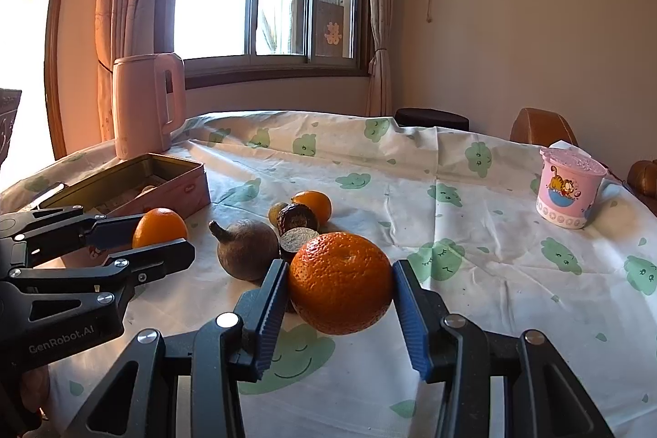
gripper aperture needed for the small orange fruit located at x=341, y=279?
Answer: 4.2 cm
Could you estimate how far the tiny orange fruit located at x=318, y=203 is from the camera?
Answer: 26.7 cm
